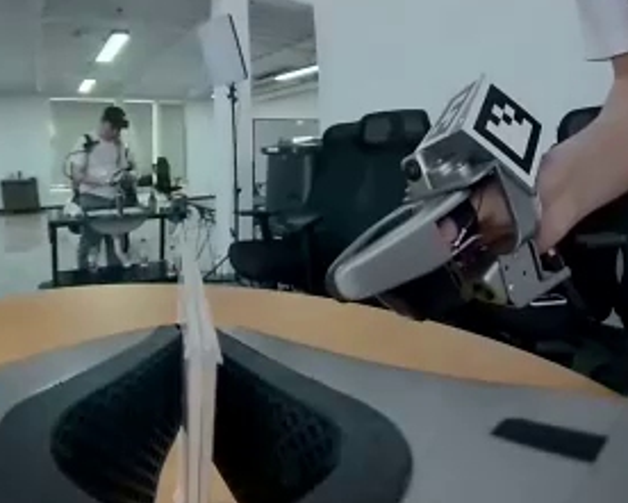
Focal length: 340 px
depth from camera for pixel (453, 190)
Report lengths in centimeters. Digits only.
24.3
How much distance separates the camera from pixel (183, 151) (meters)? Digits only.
5.153
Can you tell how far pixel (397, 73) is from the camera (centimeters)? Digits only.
232.6
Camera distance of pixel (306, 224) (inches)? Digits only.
50.9
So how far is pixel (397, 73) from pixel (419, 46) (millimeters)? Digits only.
247
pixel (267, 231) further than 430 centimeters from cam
No
